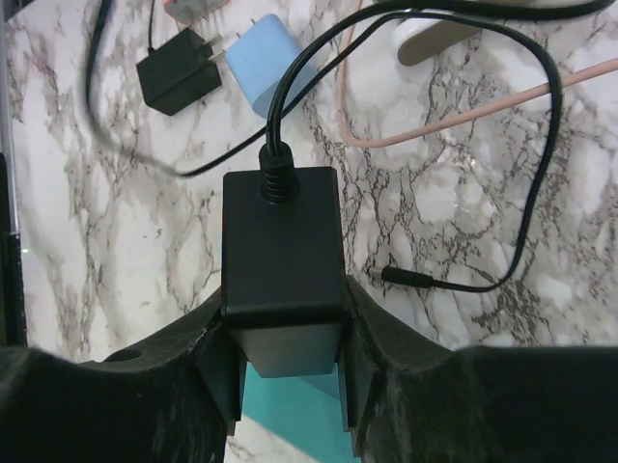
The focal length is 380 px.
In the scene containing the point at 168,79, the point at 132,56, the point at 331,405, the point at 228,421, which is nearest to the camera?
the point at 228,421

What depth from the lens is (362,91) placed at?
0.721ft

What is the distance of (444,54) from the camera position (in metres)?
0.202

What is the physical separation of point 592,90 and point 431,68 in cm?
7.6

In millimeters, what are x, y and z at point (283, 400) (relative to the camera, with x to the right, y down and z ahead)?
(-13, 77, 173)

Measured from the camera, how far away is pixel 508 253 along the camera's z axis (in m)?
0.183

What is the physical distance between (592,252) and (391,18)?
0.161m

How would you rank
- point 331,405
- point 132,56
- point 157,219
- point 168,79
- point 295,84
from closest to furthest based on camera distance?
point 331,405 < point 295,84 < point 168,79 < point 157,219 < point 132,56

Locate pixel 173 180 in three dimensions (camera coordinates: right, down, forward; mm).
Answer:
(-100, -39, 274)

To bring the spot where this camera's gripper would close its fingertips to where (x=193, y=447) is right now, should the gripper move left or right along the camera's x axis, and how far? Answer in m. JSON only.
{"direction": "left", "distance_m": 0.017}

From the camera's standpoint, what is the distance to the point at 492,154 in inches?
7.45

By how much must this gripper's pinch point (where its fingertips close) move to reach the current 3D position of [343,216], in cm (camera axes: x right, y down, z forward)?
(2.4, -3.0, 7.0)

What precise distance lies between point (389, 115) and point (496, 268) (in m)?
0.100

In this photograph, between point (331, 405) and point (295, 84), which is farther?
point (295, 84)

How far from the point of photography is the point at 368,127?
8.53 inches

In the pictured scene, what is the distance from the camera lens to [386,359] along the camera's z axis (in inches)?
2.61

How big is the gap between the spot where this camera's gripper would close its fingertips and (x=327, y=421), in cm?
6.5

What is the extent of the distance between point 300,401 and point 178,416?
117 mm

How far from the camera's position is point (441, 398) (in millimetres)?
42

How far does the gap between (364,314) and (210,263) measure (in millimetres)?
176

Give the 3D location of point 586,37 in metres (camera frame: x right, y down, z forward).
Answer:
(0.129, -0.093, 0.176)

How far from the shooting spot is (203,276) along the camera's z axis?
257mm

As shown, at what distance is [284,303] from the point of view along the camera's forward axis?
0.291ft

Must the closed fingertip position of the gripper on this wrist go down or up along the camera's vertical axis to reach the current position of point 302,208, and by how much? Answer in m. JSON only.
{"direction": "up", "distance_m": 0.026}

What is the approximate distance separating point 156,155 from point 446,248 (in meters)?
0.215

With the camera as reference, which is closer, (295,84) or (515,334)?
(515,334)
